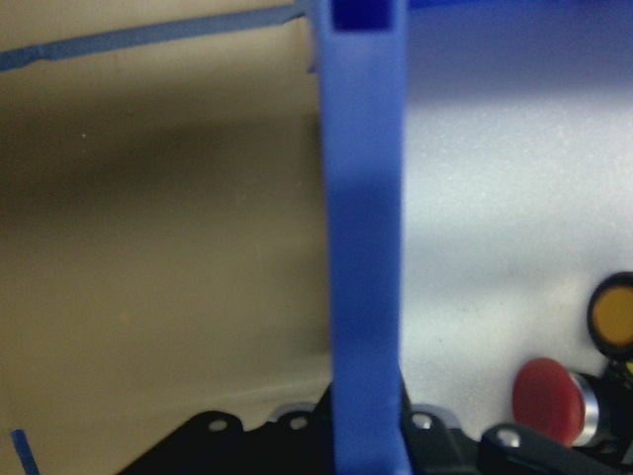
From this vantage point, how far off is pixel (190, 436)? Around 106 mm
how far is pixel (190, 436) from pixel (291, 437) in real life Around 23 mm
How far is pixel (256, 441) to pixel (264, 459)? Around 7 mm
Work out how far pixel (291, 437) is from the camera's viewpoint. Around 108 mm
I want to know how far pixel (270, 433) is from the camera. Around 108 mm
